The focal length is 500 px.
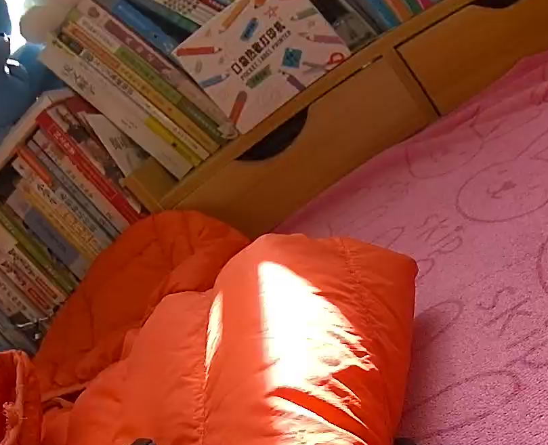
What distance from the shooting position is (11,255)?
0.491 metres

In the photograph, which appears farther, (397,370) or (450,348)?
(450,348)

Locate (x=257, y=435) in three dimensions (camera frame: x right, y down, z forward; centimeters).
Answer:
(-0.4, 4.8, 10.7)

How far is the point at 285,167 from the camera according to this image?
42.3cm

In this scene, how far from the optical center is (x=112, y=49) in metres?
0.464

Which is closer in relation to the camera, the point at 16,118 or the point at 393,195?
the point at 393,195

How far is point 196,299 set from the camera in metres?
0.183

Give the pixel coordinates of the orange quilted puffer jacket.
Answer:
(264, 378)

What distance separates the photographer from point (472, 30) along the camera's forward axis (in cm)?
37.4

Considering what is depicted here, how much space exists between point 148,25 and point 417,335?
0.394 m

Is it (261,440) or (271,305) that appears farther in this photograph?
(271,305)

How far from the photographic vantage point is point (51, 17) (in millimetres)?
456

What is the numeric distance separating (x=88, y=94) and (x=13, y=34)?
0.445ft

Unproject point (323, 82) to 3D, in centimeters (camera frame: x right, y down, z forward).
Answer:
(3.9, -11.5, 40.2)

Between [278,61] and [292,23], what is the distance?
35 mm

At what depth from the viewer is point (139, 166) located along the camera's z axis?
48.5 cm

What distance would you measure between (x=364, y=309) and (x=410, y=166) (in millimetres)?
250

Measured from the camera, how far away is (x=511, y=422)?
0.438 ft
